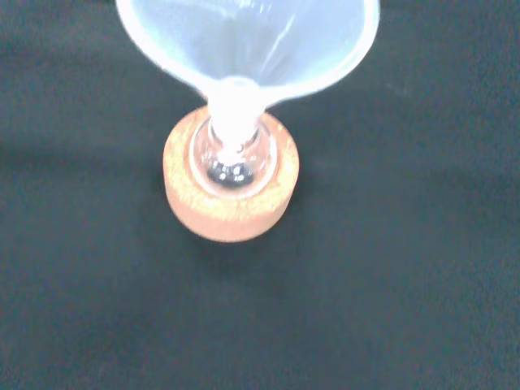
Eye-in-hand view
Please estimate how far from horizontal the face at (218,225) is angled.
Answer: Roughly 84°
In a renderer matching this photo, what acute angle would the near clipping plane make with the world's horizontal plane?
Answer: Roughly 27°
